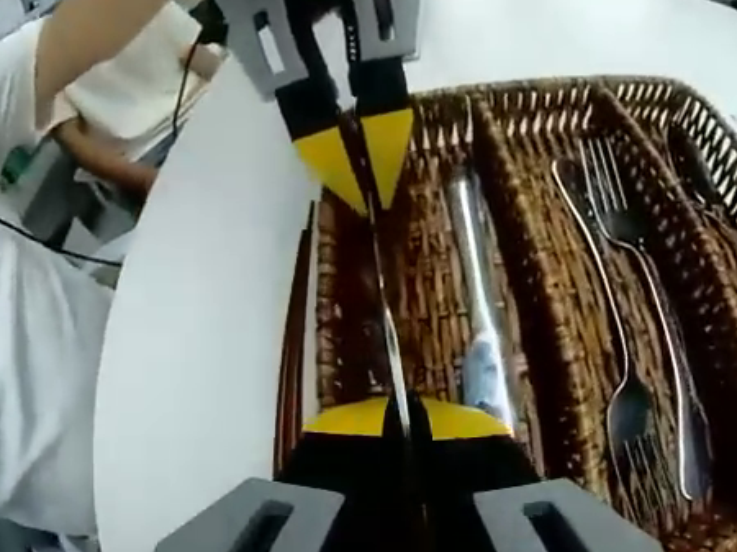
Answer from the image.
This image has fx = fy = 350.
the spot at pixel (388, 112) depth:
13.3 cm.
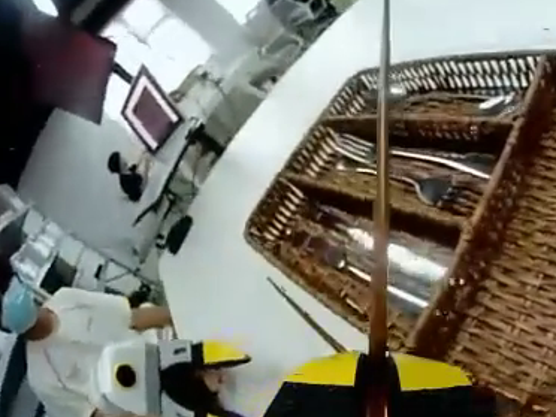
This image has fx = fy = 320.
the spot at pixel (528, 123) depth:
17.1 cm.
